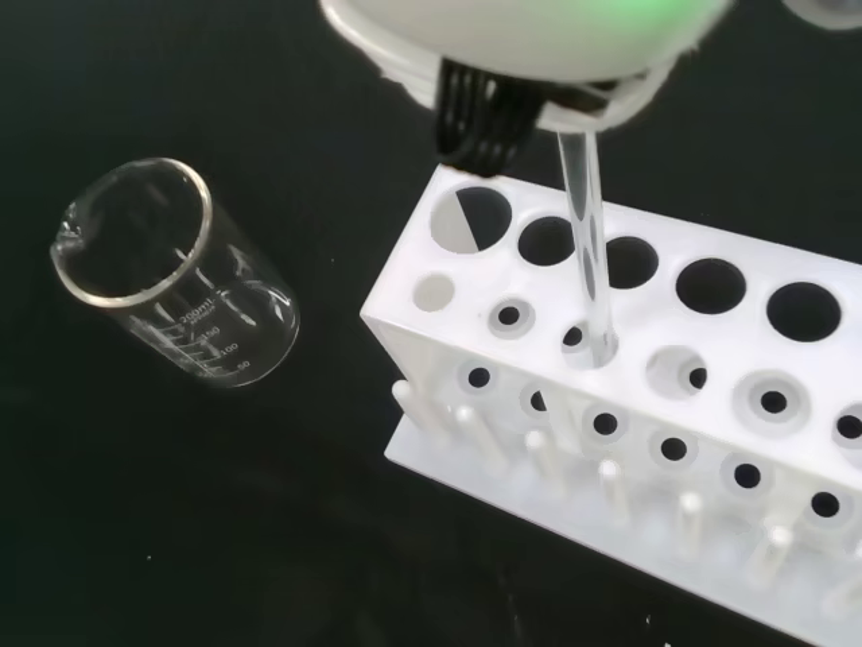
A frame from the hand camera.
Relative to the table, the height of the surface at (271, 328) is 23 millimetres.
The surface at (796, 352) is 89 millimetres above the table.
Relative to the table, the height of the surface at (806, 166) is 0 millimetres.
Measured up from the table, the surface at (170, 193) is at 81 millimetres.
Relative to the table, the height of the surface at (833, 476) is 87 millimetres.
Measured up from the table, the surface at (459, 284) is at 89 millimetres.
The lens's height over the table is 341 millimetres.
